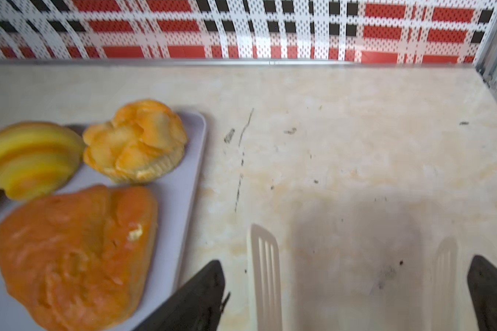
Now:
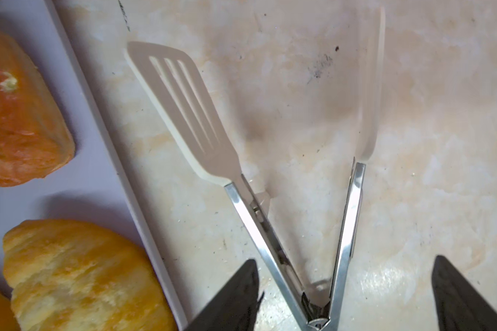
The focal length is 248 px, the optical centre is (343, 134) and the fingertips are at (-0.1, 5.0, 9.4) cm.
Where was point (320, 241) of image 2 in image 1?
out of view
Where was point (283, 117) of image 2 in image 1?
[340, 325]
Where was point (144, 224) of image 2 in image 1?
out of view
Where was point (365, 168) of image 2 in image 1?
out of view
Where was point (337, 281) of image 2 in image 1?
out of view
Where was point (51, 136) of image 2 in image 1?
[131, 289]
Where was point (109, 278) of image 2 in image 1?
out of view
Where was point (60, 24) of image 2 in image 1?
[193, 197]
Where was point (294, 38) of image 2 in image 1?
[363, 245]
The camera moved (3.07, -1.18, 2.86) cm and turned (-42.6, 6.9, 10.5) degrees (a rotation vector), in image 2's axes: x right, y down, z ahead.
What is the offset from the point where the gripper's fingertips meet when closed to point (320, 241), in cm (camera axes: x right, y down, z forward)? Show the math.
Same point in image 1: out of view, so can't triangulate
Depth by eye ~ 20.1 cm
Right of the camera ~ -1.9 cm
Down from the camera ~ 8.2 cm
From the fingertips = (right, down, depth) - fingertips = (-1.9, 8.2, 20.1) - (-0.1, 5.0, 9.4) = (-1.8, 3.2, 10.7) cm
Would the fingertips close on that exact spot? no
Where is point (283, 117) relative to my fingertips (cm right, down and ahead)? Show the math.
Same point in image 1: (340, 325)
Lens distortion: small
Without the rotation = (340, 325) rotated by (42.6, -6.9, -10.5) degrees = (325, 114)
Disparity in x = 325 - 283 = 42 px
Pixels from centre = 325 - 343 = -18 px
Depth = (focal length * move right - pixels from centre * move ahead) / disparity = (248 * 3.07 - (-18) * 2.86) / 42 = (761.36 - (-51.48)) / 42 = 812.84 / 42 = 19.4 cm
Right of the camera = (x - centre x) * depth / focal length = (283 - 343) * 19.4 / 248 = -4.7 cm
Down from the camera = (y - centre y) * depth / focal length = (117 - 134) * 19.4 / 248 = -1.3 cm
From the fingertips = (right, down, depth) - fingertips = (-4.7, -1.3, 19.4) - (-0.1, 5.0, 9.4) = (-4.6, -6.3, 10.0) cm
Would the fingertips close on that exact spot? no
